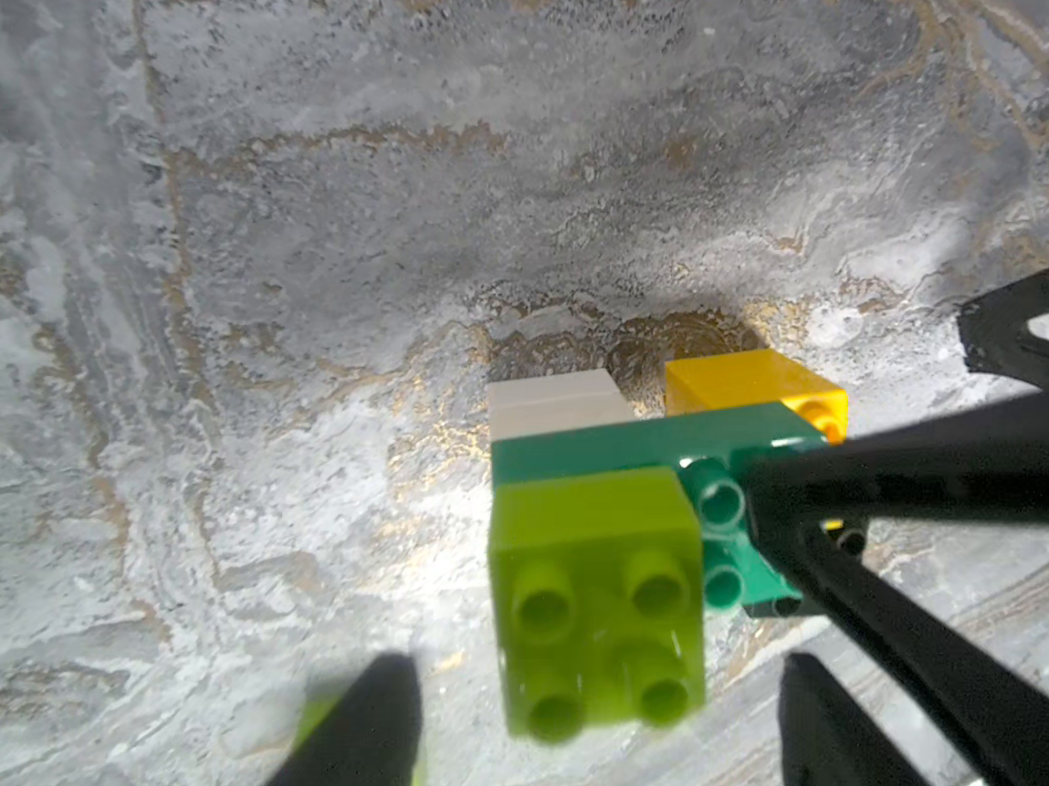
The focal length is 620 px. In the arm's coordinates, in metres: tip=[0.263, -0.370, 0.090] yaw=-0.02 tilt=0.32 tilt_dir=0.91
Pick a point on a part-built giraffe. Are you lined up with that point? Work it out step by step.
Part-built giraffe: pixel (593, 509)
Where the gripper would land: (601, 696)
Error right in the picture ≈ -0.001 m
Error up in the picture ≈ 0.028 m
Picture right, in the arm's axes = (cos(yaw), sin(yaw)) = (cos(-0.02), sin(-0.02)) = (1.000, -0.020)
Picture up, in the arm's axes = (-sin(yaw), cos(yaw)) = (0.020, 1.000)
Move = error right × picture right + error up × picture up = -0.001 × (1.000, -0.020) + 0.028 × (0.020, 1.000) = (0.000, 0.028) m
Goal = tip + move = (0.263, -0.370) + (0.000, 0.028) = (0.263, -0.342) m
Distance to move = √(0.000² + 0.028²) = 0.028 m
Lined up (within 0.02 m)? 0.028 ≥ 0.02, so no
